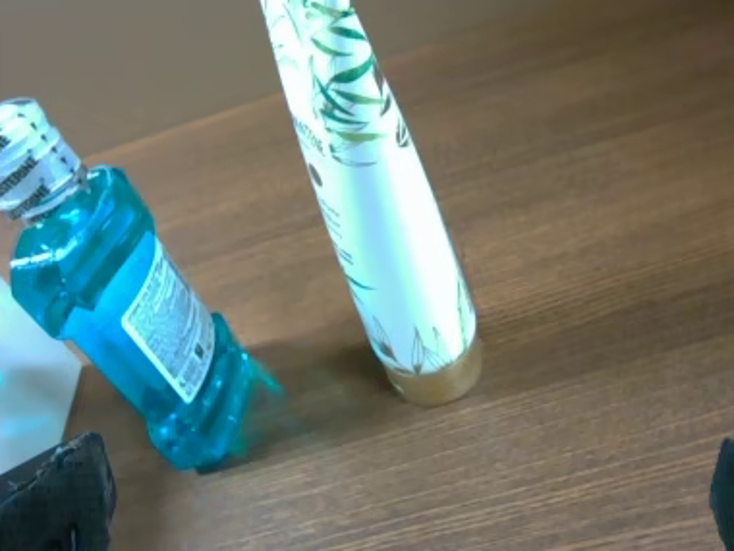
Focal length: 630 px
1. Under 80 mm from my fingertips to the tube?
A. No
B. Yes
A
